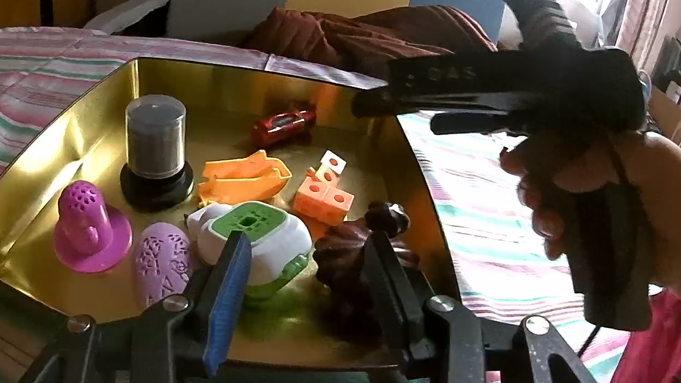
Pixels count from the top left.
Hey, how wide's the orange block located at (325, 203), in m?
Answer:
About 0.027m.
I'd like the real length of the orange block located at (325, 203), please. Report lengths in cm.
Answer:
I make the orange block located at (325, 203) about 4.0cm.
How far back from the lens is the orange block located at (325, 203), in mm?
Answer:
It's roughly 238mm from the lens.
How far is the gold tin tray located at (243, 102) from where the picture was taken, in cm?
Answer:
The camera is 35.1cm from the gold tin tray located at (243, 102).
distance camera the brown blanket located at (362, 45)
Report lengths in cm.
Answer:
Approximately 54.0cm.
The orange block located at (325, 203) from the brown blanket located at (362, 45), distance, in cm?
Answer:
I'd say 37.7cm.
